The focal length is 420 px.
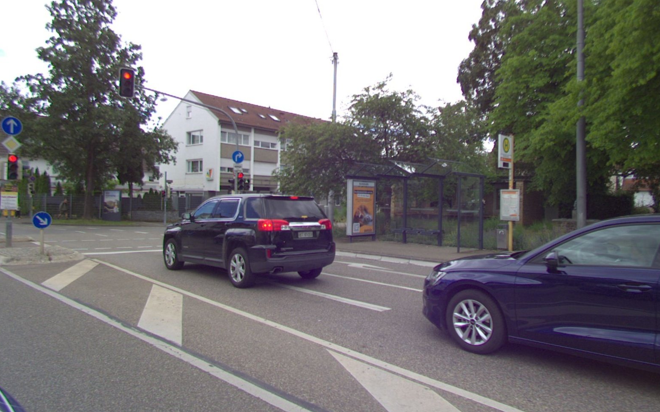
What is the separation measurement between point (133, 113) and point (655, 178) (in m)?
38.7

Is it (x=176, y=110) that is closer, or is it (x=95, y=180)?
(x=95, y=180)

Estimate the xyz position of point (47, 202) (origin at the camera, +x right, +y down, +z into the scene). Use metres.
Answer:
(-24.69, -0.29, 38.10)

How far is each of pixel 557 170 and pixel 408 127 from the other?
820cm

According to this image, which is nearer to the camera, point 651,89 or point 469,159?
point 651,89

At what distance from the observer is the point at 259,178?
1809 inches

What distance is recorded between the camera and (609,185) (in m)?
21.7

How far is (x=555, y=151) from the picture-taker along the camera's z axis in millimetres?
19714

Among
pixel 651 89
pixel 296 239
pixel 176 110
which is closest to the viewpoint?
pixel 296 239

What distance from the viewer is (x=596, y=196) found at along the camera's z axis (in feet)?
75.2

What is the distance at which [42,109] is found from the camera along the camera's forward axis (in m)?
30.8

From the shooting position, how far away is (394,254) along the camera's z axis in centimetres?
1325

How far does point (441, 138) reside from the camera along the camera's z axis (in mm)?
17177

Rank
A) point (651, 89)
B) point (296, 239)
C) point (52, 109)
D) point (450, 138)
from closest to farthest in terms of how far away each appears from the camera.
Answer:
1. point (296, 239)
2. point (651, 89)
3. point (450, 138)
4. point (52, 109)

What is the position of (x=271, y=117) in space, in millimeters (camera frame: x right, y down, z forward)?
(-7125, -10546, 51663)

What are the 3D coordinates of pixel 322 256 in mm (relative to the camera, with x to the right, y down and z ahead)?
(-135, 897, 7837)

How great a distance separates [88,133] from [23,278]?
949 inches

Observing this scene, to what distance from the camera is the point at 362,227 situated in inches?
623

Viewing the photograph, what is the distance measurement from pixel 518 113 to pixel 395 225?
1037cm

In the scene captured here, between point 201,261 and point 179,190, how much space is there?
4014cm

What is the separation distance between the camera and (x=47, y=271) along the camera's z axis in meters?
9.89

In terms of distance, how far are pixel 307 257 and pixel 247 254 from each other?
1.04 metres

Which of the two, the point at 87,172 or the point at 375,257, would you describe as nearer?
the point at 375,257
